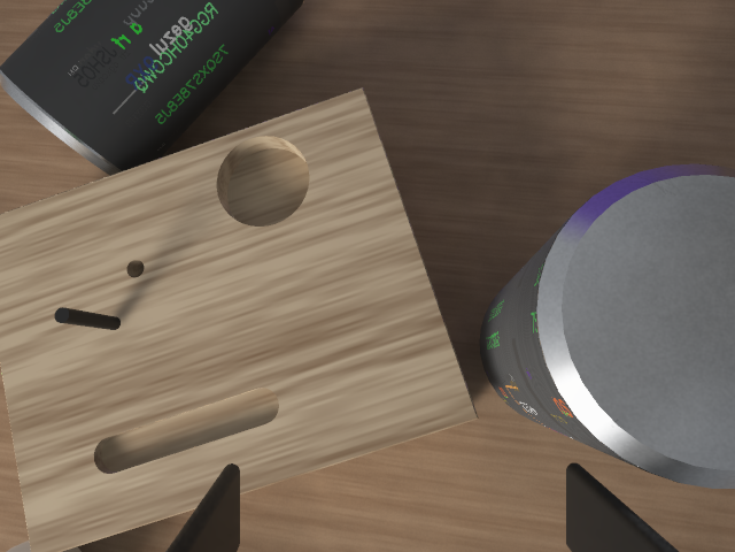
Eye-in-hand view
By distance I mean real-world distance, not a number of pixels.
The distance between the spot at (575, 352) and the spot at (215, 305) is 13.4 cm.
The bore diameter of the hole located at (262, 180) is 3.7 cm.
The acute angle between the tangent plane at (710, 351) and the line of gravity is 90°.
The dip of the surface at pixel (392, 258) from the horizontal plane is 0°.
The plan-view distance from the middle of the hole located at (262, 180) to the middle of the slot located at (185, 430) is 9.7 cm.
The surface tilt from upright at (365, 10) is 90°.
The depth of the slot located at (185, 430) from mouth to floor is 0.5 cm.
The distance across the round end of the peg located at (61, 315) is 0.5 cm.
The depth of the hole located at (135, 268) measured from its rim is 0.8 cm.
